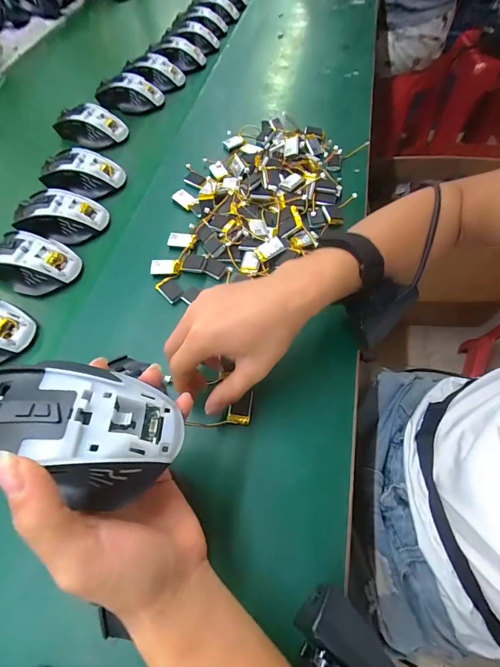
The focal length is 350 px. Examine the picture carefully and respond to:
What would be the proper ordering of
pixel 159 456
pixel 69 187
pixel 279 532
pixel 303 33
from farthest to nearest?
pixel 303 33 → pixel 69 187 → pixel 279 532 → pixel 159 456

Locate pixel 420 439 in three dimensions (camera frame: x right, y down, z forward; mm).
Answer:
(193, 121, 392)

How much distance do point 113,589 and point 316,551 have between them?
18.1cm

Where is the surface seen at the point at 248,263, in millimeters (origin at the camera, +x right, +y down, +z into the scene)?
(-2, -81, 404)

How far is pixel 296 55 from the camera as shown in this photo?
2.301ft

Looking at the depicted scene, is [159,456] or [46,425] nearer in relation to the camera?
[46,425]

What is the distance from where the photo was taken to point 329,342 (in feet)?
1.084

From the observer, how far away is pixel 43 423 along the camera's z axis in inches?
6.57

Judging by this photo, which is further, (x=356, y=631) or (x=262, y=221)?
(x=262, y=221)

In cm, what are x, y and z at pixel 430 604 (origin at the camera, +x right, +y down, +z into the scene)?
(18.8, 28.3, 36.0)

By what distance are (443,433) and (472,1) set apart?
2.121 meters

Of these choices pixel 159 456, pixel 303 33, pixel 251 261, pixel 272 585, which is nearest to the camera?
pixel 159 456

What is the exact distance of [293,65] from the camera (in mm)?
679

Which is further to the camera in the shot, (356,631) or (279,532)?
(279,532)

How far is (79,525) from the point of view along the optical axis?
156mm

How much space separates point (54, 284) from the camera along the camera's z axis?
397 millimetres

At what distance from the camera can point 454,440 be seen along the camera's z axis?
0.345 meters

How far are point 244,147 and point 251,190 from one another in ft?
0.377

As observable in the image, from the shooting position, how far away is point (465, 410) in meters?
0.355

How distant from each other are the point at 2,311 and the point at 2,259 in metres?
0.065

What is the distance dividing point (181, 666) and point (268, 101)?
2.429 feet

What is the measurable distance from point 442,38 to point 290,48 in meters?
0.890

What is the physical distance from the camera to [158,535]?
7.29 inches
